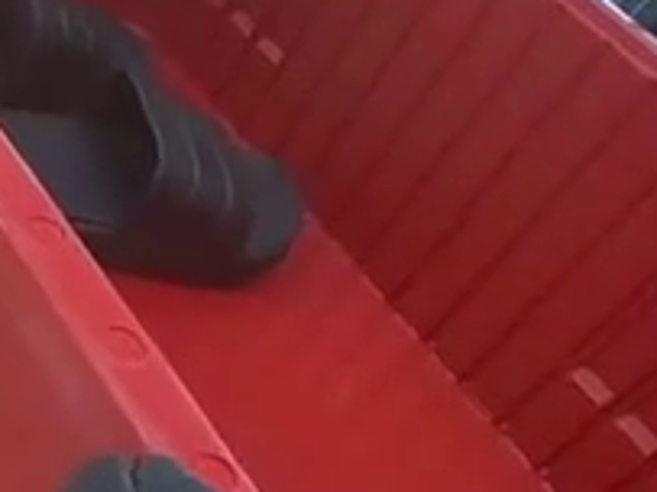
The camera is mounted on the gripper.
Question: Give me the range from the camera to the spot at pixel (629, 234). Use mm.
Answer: ~583 millimeters

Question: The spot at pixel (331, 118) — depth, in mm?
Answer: ~688 millimeters

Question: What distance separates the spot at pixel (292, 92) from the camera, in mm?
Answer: ~704 millimeters

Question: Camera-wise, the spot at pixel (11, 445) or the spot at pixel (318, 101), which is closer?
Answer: The spot at pixel (11, 445)

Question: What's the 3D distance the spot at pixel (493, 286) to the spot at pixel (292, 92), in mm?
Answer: ~183 millimeters

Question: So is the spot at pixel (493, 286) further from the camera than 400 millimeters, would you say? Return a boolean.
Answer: True

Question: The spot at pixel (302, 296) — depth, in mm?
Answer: ~634 millimeters

